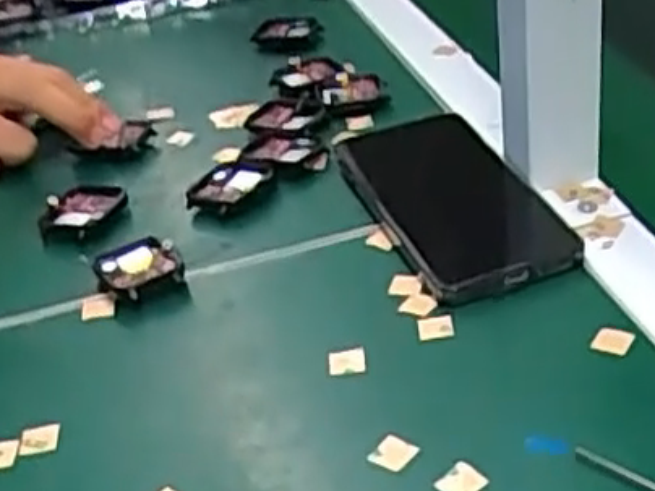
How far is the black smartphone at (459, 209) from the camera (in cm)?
55.4
